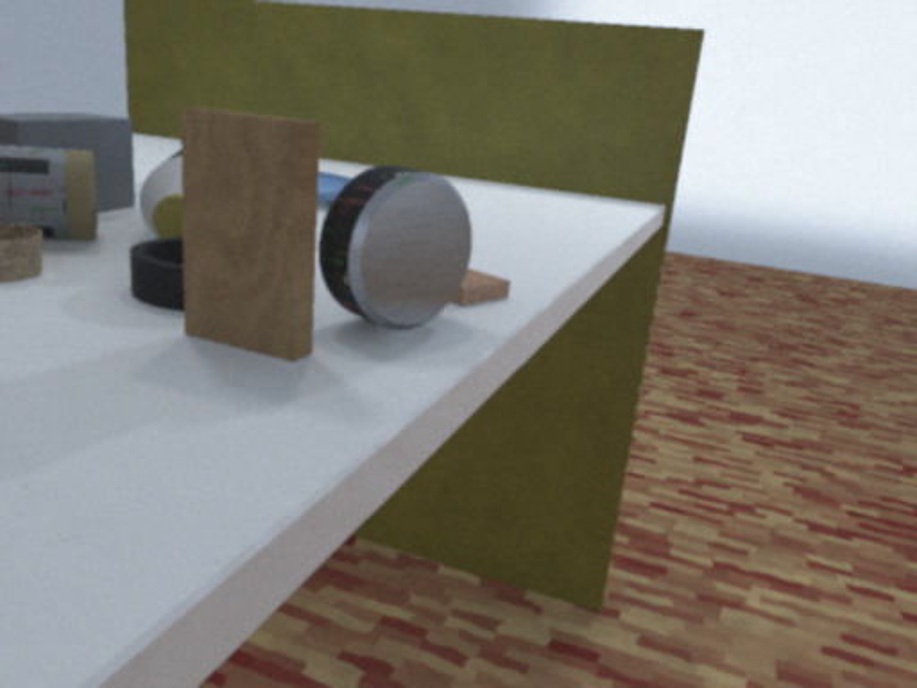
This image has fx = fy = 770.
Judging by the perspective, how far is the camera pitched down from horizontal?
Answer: Approx. 18°
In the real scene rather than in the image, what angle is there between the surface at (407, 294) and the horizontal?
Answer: Approx. 90°
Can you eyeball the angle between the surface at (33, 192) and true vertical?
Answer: Approx. 10°
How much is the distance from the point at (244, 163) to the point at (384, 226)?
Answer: Approx. 8cm
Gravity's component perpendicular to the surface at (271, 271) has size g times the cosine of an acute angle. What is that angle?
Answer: Approx. 90°
